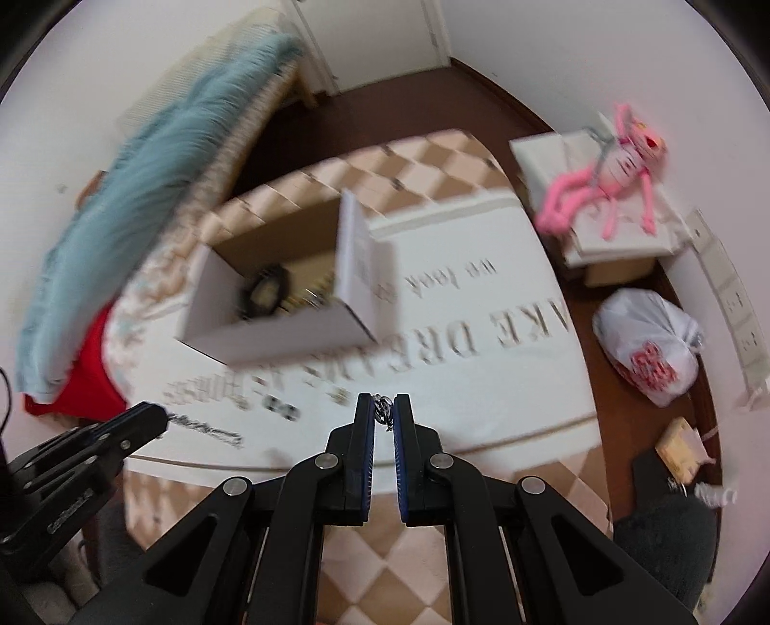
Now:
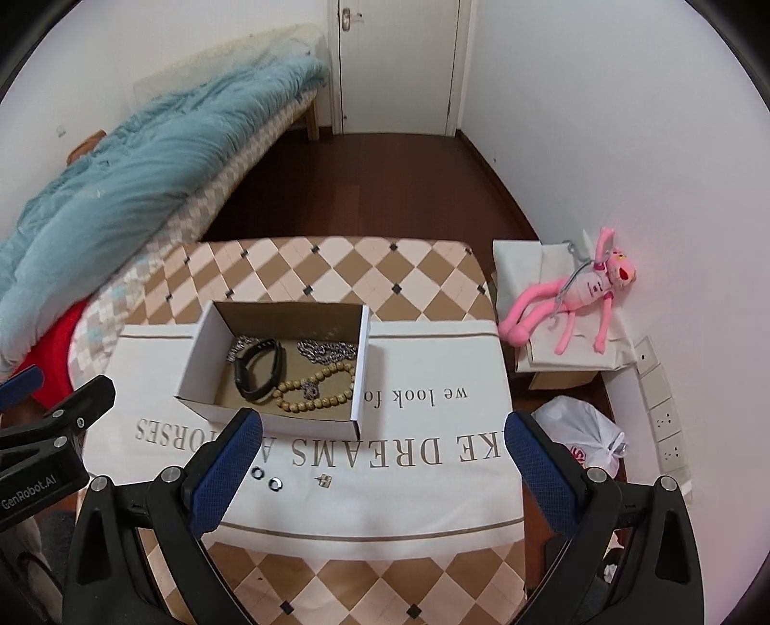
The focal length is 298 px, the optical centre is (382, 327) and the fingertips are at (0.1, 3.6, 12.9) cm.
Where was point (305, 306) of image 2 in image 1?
[292, 217]
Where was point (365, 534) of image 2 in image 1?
[394, 456]
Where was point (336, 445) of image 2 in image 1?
[348, 351]
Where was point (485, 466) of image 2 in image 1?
[533, 348]
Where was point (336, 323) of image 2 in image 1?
[326, 224]
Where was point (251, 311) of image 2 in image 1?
[245, 241]
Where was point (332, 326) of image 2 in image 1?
[324, 228]
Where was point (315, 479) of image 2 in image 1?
[331, 397]
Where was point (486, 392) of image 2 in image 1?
[518, 261]
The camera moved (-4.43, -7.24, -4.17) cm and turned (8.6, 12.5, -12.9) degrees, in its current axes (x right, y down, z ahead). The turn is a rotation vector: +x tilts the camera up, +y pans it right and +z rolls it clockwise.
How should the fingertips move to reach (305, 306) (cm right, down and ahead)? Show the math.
Match in image 1: (292, 217)
Lens distortion: too large to triangulate
Depth ≈ 30.0 cm
Right of the camera = (x − centre x) × depth / focal length = (305 − 382) × 30.0 / 298 = -7.8 cm
Down from the camera = (y − centre y) × depth / focal length = (306 − 327) × 30.0 / 298 = -2.1 cm
Offset = (right, down, depth) − fingertips = (-7.8, -2.1, 30.0) − (0.1, 3.6, 12.9) = (-7.9, -5.7, 17.1) cm
Between the fingers? no
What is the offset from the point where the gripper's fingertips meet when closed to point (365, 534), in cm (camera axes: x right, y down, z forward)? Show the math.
Match in image 1: (394, 456)
Lens distortion: large, but it mostly cancels out here
Corrected for the turn = (394, 456) rotated by (-8.6, -12.5, 12.9) degrees = (289, 509)
Parallax in x = 289 − 365 = -76 px
Pixels from centre = 289 − 382 = -93 px
Depth = (focal length × move right − pixels from centre × move ahead) / parallax = (298 × (-4.43) − (-93) × (-4.17)) / (-76) = (-1320.14 − 387.81) / (-76) = -1707.95 / (-76) = 22.5 cm
Right of the camera ≈ -1.5 cm
Down from the camera ≈ 19.1 cm
Offset = (right, down, depth) − fingertips = (-1.5, 19.1, 22.5) − (0.1, 3.6, 12.9) = (-1.6, 15.5, 9.6) cm
Between the fingers? no
